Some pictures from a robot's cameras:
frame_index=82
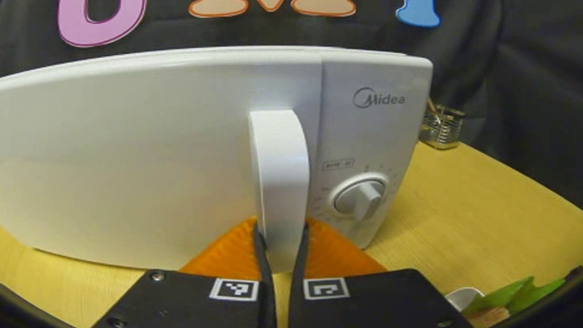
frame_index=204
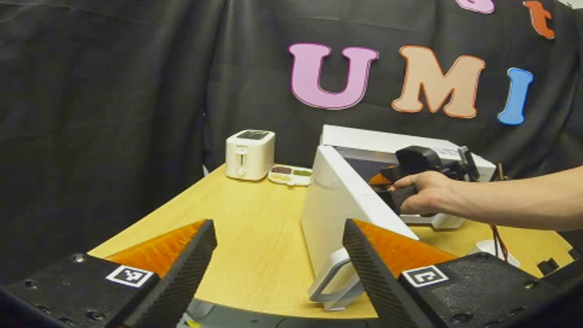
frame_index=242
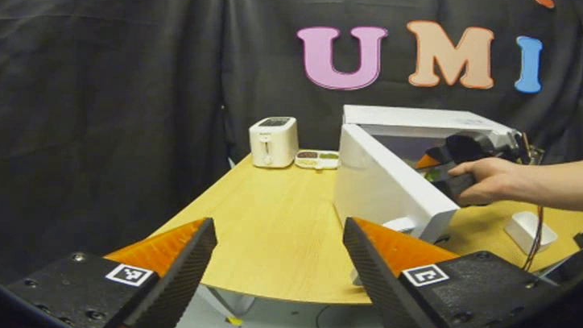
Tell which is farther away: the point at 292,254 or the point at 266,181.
point at 266,181

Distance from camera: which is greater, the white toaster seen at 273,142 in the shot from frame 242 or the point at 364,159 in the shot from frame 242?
white toaster seen at 273,142 in the shot from frame 242

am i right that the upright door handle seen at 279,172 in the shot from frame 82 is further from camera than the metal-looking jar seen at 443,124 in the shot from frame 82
nope

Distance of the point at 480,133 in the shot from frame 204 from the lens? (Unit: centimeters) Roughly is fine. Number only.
83

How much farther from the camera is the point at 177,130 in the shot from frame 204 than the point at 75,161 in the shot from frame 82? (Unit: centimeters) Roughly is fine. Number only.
76

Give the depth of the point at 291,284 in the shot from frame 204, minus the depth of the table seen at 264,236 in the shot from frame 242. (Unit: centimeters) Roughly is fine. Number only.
-9

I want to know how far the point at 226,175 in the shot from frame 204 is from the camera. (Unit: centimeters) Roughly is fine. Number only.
84

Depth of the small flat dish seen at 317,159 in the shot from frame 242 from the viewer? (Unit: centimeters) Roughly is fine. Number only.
92

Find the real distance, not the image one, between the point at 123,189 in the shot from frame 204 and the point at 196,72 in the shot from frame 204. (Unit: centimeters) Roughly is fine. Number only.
55

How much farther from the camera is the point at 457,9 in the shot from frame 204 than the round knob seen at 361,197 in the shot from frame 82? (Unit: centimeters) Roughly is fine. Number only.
52

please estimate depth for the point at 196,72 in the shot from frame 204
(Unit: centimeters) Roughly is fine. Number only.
86

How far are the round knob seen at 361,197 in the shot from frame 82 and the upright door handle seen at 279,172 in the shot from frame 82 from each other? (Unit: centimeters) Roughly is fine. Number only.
8

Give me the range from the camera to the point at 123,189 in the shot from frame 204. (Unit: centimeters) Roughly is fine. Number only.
71

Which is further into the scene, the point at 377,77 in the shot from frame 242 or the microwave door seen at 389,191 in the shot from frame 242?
point at 377,77 in the shot from frame 242

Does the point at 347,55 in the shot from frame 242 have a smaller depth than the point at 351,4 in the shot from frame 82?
nope

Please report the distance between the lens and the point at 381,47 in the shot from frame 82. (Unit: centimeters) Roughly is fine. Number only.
55

